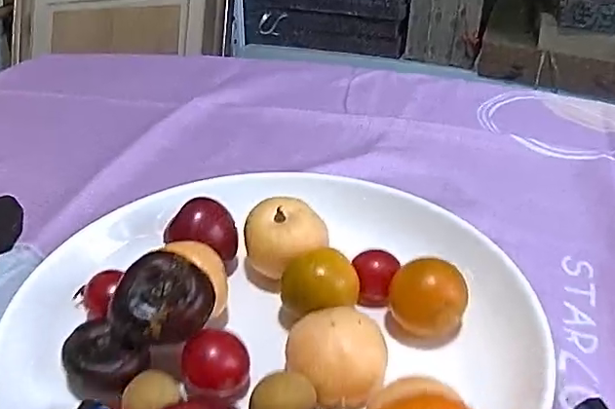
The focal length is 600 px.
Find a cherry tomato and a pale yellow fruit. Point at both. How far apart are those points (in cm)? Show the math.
Cherry tomato: pixel (216, 368), depth ≈ 24.9 cm
Pale yellow fruit: pixel (336, 346), depth ≈ 24.9 cm
Difference across the image ≈ 5.2 cm
Depth difference = 24.9 − 24.9 = 0.0 cm
Straight-line distance = √(difference across the image² + depth difference²) = √(5.2² + 0.0²) = 5.2 cm
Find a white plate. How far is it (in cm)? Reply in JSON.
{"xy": [498, 363], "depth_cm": 26.5}
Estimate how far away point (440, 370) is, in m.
0.277
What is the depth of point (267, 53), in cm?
139.0
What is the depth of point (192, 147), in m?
0.479
